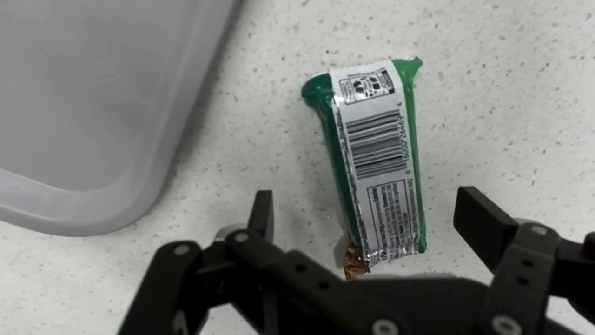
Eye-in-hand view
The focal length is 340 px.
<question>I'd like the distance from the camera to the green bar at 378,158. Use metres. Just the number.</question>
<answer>0.164</answer>
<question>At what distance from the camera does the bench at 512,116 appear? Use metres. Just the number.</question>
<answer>0.178</answer>
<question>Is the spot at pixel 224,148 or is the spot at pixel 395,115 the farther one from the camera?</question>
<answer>spot at pixel 224,148</answer>
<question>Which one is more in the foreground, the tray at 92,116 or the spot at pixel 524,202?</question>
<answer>tray at 92,116</answer>
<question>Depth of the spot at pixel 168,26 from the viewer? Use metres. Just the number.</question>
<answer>0.150</answer>
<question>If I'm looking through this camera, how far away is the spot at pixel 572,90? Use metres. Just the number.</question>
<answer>0.172</answer>
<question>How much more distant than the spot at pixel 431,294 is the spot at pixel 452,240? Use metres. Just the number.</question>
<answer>0.132</answer>
